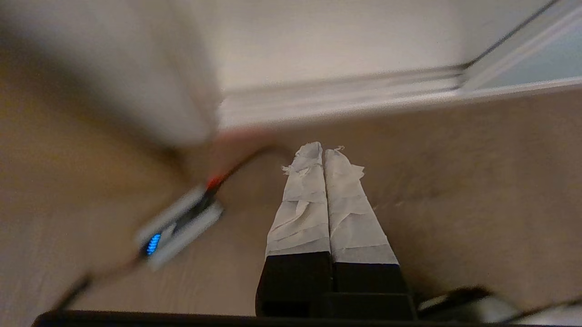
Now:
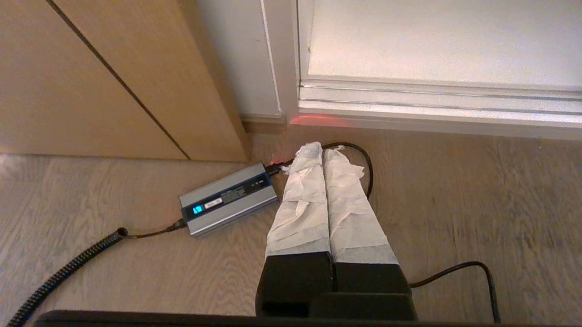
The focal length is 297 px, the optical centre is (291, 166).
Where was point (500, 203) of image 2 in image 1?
[398, 172]
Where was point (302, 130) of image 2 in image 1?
[227, 144]
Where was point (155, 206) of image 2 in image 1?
[110, 245]
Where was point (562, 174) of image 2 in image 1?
[438, 138]
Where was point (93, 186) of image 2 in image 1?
[36, 242]
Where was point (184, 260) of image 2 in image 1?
[155, 285]
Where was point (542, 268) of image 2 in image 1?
[429, 214]
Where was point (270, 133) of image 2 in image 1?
[201, 150]
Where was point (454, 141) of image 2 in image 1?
[360, 126]
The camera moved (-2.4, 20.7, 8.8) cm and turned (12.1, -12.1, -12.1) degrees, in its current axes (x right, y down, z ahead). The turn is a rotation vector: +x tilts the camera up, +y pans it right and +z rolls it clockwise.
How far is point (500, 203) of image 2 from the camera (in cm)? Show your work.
Match in image 1: (398, 172)
Lens distortion: small
Corrected for the turn = (398, 172) rotated by (-12.1, 12.1, 12.1) degrees = (470, 273)
Shift in y = 273 − 203 = 70 px
Pixels from centre = 273 − 166 = 107 px
Depth = (focal length × move down − pixels from centre × move ahead) / shift = (297 × 20.7 − 107 × 8.8) / 70 = (6147.9 − 941.6) / 70 = 5206.3 / 70 = 74.4 cm
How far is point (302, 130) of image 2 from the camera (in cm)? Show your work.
Match in image 1: (227, 144)
Lens distortion: small
Corrected for the turn = (227, 144) rotated by (-12.1, 12.1, 12.1) degrees = (290, 200)
Shift in y = 200 − 130 = 70 px
Pixels from centre = 200 − 166 = 34 px
Depth = (focal length × move down − pixels from centre × move ahead) / shift = (297 × 20.7 − 34 × 8.8) / 70 = (6147.9 − 299.2) / 70 = 5848.7 / 70 = 83.6 cm
